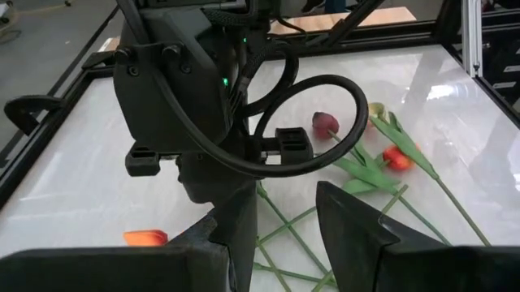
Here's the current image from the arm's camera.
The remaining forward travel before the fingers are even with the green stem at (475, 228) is 5 inches.
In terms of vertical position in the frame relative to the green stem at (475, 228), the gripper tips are further up.
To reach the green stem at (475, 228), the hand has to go right.
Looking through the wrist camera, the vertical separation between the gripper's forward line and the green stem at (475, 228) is 5 inches down.
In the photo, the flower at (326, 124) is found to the right of the gripper.
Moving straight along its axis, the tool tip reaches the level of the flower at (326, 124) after 10 inches.
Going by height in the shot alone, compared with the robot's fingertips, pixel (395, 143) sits higher.
